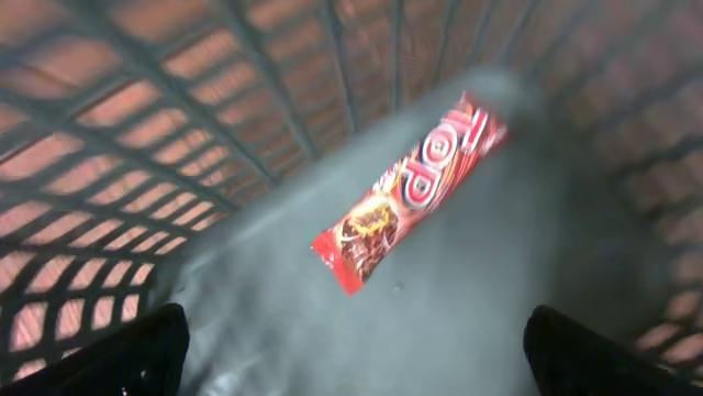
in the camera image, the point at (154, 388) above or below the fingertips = below
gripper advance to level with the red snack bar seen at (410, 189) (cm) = 18
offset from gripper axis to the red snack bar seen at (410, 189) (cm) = right by 4, then down by 4
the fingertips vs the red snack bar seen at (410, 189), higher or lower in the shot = lower
